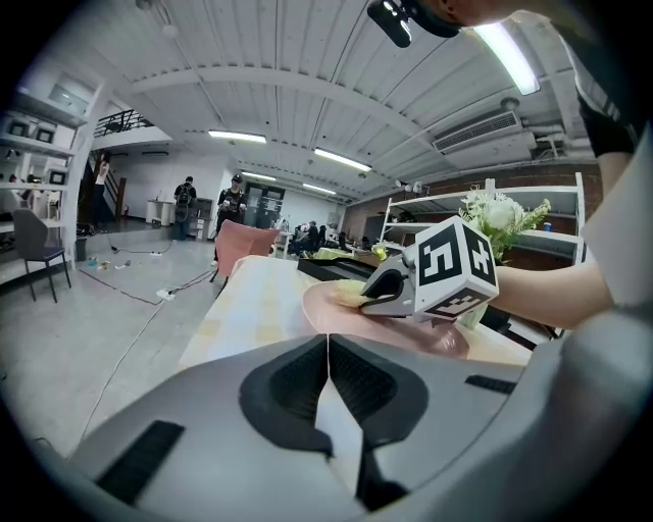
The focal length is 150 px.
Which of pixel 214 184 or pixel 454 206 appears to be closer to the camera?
pixel 454 206

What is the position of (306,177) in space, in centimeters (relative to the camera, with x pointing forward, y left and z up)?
(497.4, 65.4, 280.9)

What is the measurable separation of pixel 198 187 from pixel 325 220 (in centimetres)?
425.5

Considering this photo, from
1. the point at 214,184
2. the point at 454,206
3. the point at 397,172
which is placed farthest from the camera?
the point at 214,184

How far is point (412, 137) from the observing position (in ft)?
5.78

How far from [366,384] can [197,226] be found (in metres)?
5.46

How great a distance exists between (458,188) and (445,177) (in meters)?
0.43

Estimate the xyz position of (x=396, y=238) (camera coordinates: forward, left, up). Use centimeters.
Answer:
(338.4, -165.1, 47.8)

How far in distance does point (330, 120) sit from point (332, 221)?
3.39 m

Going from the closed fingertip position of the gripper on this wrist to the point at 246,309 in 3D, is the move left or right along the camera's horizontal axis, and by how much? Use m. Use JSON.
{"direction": "left", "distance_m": 0.122}

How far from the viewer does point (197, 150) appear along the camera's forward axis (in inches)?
130.69

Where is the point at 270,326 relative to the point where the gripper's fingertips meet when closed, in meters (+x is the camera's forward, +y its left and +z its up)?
(0.070, 0.077, -0.034)

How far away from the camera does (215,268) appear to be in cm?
237.0

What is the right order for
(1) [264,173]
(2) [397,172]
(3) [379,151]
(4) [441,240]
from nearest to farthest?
(4) [441,240], (3) [379,151], (2) [397,172], (1) [264,173]

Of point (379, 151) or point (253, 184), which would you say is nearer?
point (379, 151)

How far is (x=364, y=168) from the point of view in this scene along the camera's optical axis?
2933 millimetres

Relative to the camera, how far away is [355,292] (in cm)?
26.6

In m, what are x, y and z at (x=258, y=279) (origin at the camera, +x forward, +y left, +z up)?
(0.320, 0.146, -0.047)

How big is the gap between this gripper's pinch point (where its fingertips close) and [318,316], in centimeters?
11.0

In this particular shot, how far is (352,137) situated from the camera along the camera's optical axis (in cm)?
248.6

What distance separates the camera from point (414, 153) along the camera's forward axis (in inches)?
92.01

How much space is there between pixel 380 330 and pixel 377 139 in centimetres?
326.9

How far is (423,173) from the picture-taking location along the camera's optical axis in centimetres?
290.7

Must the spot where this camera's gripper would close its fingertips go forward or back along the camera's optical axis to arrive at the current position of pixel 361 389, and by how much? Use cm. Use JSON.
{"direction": "back", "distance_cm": 4.6}

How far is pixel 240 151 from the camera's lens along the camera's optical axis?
3617 mm

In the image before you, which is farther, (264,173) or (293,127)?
(264,173)

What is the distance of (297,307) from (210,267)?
2846mm
